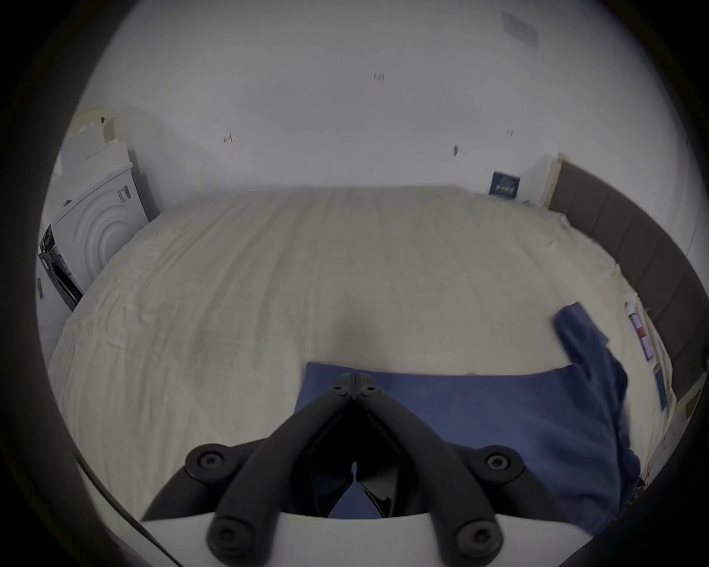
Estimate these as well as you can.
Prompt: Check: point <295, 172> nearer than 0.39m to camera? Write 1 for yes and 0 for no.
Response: 0

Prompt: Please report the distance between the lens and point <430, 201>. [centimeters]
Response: 63.6cm

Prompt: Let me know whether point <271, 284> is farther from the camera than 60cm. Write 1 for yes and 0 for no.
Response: 0

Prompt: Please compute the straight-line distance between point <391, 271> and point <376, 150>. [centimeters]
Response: 63.7cm

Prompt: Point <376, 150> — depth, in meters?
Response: 0.735m

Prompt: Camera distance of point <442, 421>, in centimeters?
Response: 18.4cm

